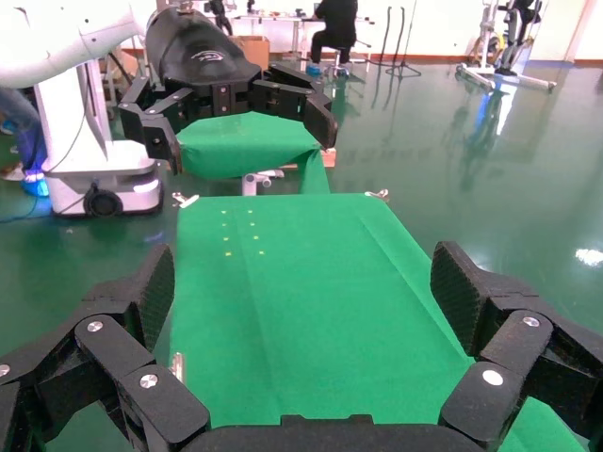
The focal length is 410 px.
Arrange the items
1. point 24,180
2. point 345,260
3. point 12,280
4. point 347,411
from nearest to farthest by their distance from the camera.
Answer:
point 347,411 → point 345,260 → point 12,280 → point 24,180

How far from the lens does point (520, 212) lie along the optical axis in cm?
231.3

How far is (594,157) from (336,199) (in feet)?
8.78

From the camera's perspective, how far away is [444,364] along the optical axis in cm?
68.4

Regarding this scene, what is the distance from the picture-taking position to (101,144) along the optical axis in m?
1.98

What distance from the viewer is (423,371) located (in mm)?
673

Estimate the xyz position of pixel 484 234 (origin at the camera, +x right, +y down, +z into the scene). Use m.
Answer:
(0.923, 0.046, 2.128)

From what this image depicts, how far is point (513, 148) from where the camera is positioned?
307.1 cm

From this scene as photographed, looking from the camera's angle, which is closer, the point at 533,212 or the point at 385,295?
the point at 385,295

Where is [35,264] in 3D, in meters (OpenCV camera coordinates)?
(-1.139, 0.163, 1.684)

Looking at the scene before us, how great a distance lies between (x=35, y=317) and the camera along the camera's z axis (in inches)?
56.43

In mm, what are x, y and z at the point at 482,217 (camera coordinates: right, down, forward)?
(968, -42, 2254)

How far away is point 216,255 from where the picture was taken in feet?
2.99

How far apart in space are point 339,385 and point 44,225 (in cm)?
185.8

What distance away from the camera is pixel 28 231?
1.89 m

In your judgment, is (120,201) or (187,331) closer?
(187,331)

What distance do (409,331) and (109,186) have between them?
1.75 meters

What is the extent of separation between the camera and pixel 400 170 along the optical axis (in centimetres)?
272.4

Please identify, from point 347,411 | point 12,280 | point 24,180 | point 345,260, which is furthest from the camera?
point 24,180

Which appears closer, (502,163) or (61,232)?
(61,232)

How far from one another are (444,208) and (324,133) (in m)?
2.19

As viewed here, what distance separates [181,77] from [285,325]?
0.53 metres

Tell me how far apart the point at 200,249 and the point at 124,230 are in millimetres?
1163
